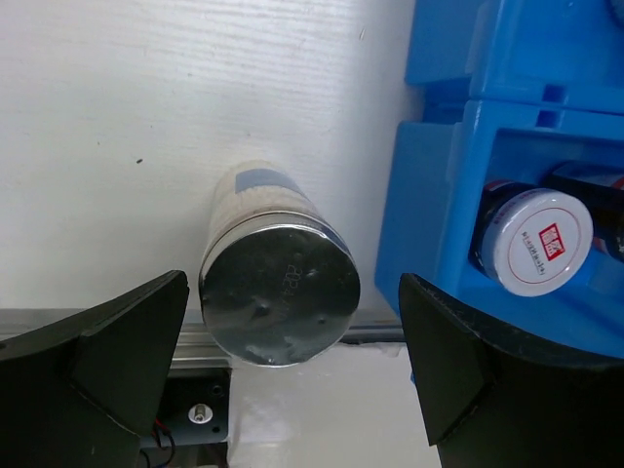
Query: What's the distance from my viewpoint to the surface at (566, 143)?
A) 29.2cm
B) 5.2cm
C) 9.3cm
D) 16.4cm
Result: A
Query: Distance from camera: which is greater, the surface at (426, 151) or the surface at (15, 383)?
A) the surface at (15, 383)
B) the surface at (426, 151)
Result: B
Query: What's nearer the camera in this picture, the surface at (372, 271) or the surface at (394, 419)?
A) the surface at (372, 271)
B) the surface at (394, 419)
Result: A
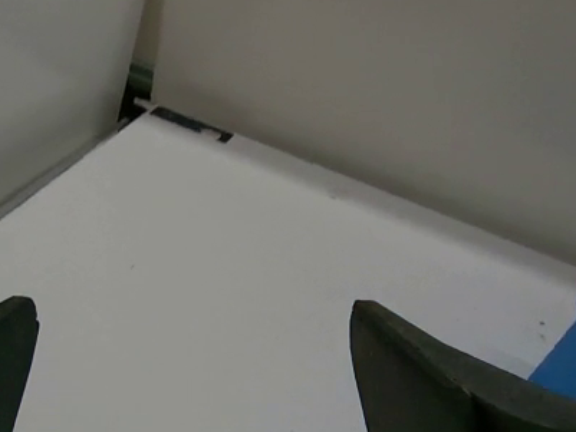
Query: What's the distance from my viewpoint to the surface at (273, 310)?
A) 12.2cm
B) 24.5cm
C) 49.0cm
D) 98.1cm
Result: C
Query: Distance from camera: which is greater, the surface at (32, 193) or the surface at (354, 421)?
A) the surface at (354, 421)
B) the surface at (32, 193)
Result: B
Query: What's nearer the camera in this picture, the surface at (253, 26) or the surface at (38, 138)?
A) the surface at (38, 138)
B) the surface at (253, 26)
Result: A
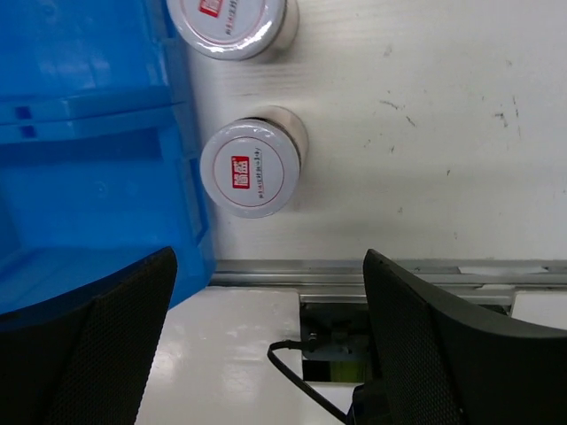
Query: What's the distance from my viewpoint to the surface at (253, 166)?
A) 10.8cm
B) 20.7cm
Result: B
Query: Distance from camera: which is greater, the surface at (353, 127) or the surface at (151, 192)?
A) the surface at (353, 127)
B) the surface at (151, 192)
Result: B
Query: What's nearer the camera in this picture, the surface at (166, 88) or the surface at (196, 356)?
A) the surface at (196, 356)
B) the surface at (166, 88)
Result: B
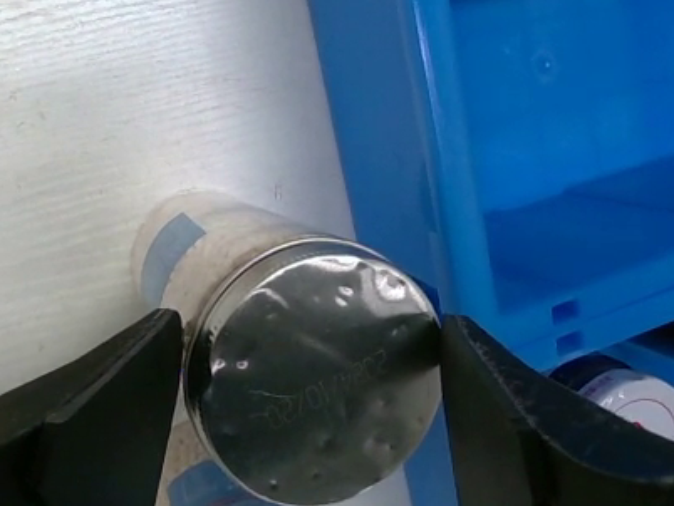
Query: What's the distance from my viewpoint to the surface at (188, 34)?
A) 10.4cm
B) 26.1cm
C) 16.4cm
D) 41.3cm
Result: B
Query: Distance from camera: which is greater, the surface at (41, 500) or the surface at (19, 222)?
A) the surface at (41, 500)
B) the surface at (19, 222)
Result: B
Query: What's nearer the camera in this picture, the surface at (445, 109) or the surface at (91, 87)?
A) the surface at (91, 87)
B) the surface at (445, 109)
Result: B
